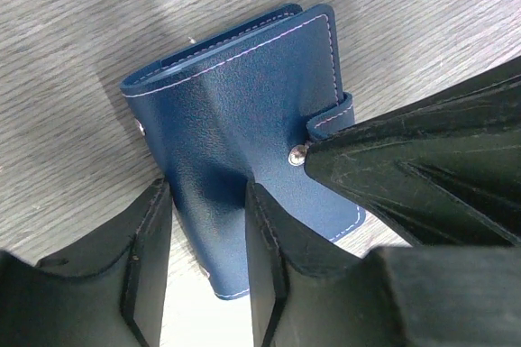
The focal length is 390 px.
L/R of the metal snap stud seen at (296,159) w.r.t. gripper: Right
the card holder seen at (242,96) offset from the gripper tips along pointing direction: 1.5 cm
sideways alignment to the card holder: 1.4 cm to the right
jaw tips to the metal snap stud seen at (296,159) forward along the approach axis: 1.2 cm
